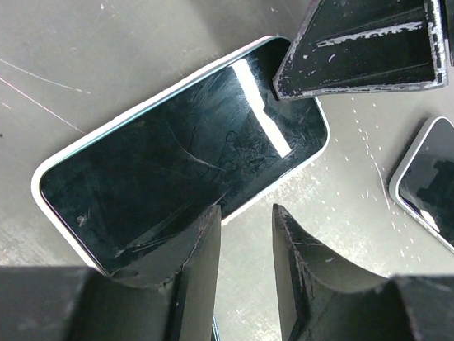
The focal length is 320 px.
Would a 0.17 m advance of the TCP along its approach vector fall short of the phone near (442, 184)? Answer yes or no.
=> no
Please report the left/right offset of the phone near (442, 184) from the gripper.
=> 0.150 m to the right
